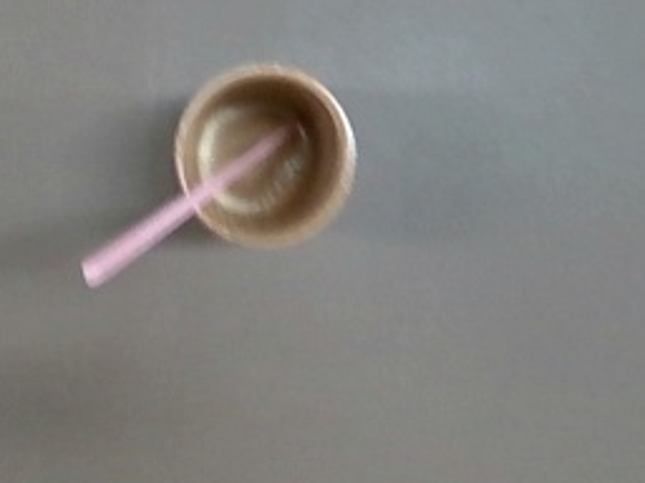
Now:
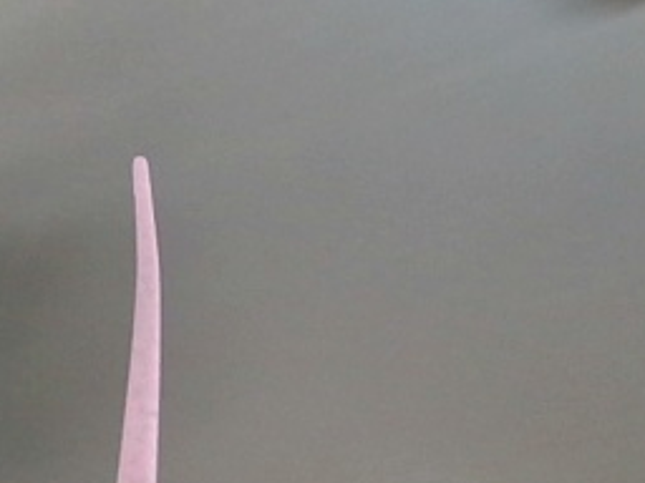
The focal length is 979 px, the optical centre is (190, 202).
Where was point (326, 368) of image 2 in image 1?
out of view
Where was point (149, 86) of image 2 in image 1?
out of view
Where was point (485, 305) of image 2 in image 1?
out of view
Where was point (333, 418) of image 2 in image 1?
out of view
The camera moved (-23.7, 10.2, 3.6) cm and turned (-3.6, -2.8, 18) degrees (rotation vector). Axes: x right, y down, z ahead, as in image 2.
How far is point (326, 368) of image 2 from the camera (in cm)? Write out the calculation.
Match in image 1: out of view, so can't triangulate
Depth by eye ≈ 56.8 cm
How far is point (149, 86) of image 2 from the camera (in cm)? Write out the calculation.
Match in image 1: out of view, so can't triangulate
Depth by eye ≈ 55.3 cm
